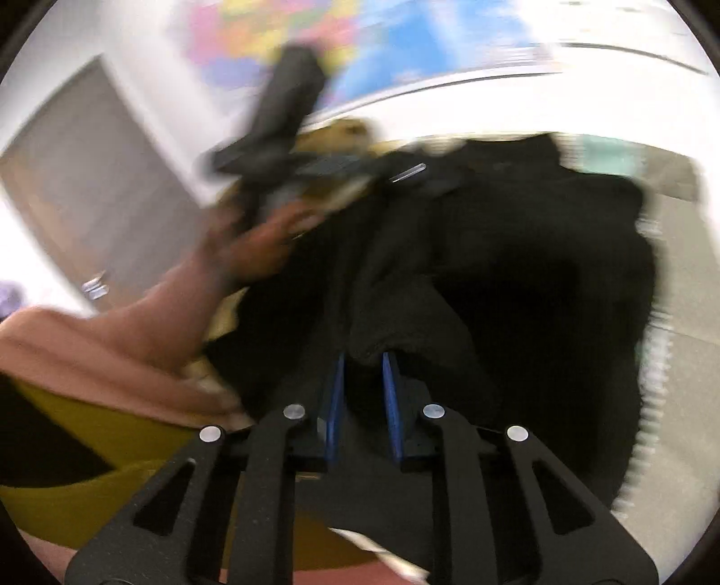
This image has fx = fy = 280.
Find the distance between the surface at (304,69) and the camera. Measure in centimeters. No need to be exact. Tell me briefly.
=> The surface at (304,69) is at a depth of 16 cm.
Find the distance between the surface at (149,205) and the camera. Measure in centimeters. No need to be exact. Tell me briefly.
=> The surface at (149,205) is at a depth of 118 cm.
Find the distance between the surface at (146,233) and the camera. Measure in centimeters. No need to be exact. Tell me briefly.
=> The surface at (146,233) is at a depth of 122 cm.
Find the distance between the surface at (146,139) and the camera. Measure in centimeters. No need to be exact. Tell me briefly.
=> The surface at (146,139) is at a depth of 102 cm.
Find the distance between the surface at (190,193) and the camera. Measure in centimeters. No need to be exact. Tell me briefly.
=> The surface at (190,193) is at a depth of 134 cm.
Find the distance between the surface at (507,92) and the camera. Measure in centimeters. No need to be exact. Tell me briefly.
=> The surface at (507,92) is at a depth of 29 cm.
